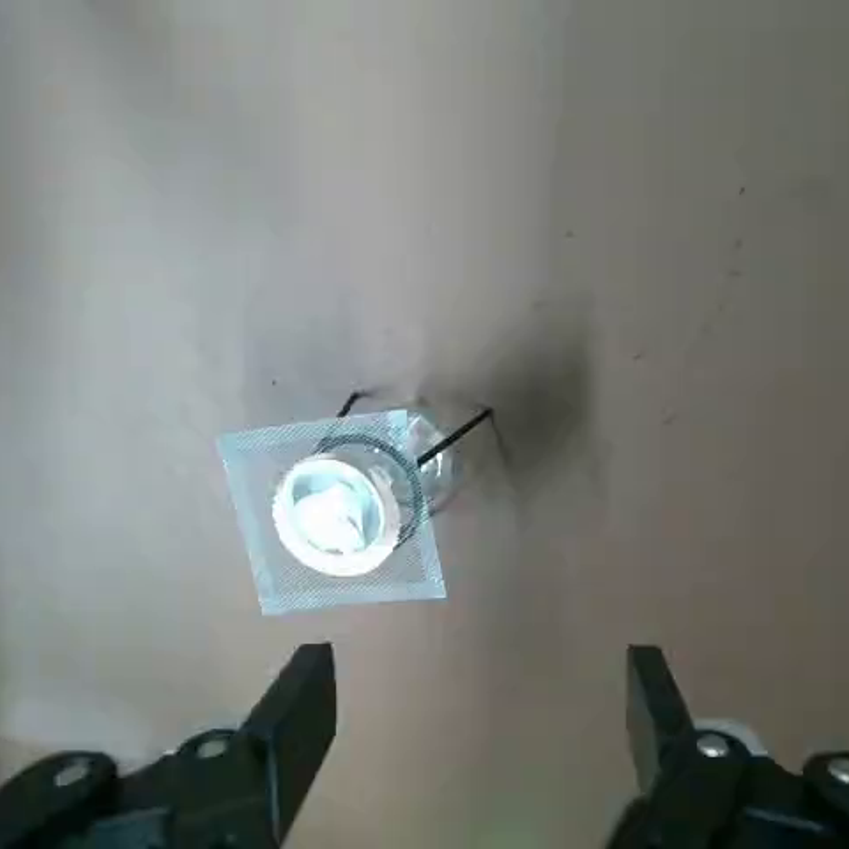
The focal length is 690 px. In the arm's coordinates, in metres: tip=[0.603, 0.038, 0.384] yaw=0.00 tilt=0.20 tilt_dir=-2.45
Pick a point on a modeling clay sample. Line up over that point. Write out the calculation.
Modeling clay sample: pixel (333, 513)
Where the gripper would land: (591, 379)
Offset right in the image: about -0.153 m
Offset up in the image: about -0.066 m
Image right, in the arm's axes = (cos(yaw), sin(yaw)) = (cos(0.00), sin(0.00)) = (1.000, 0.000)
Image up, in the arm's axes = (-sin(yaw), cos(yaw)) = (0.000, 1.000)
Move = offset right * image right + offset up * image up = -0.153 * (1.000, 0.000) + (-0.066) * (0.000, 1.000) = (-0.153, -0.066) m
Target = tip + move = (0.603, 0.038) + (-0.153, -0.066) = (0.450, -0.028) m
Length of the move = sqrt((-0.153)^2 + (-0.066)^2) = 0.167 m
Lined up to begin with (within 0.02 m)? 0.167 >= 0.02, so no
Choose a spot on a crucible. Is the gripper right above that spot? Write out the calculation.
Crucible: pixel (289, 480)
Where the gripper would land: (591, 379)
Offset right in the image: about -0.180 m
Offset up in the image: about -0.045 m
Image right, in the arm's axes = (cos(yaw), sin(yaw)) = (cos(0.00), sin(0.00)) = (1.000, 0.000)
Image up, in the arm's axes = (-sin(yaw), cos(yaw)) = (0.000, 1.000)
Move = offset right * image right + offset up * image up = -0.180 * (1.000, 0.000) + (-0.045) * (0.000, 1.000) = (-0.180, -0.045) m
Target = tip + move = (0.603, 0.038) + (-0.180, -0.045) = (0.423, -0.007) m
Length of the move = sqrt((-0.180)^2 + (-0.045)^2) = 0.186 m
Lined up (within 0.02 m)? 0.186 >= 0.02, so no
